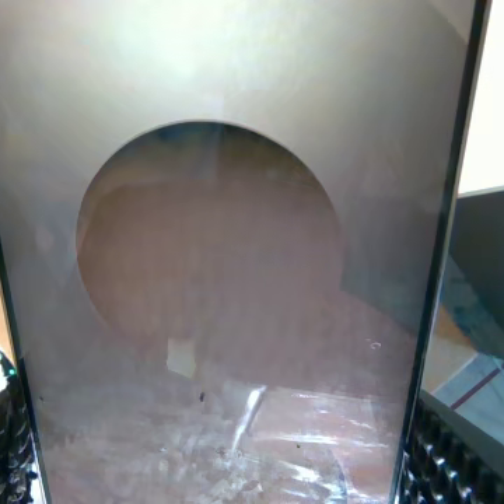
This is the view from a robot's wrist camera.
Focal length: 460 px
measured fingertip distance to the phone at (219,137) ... 5.7 cm
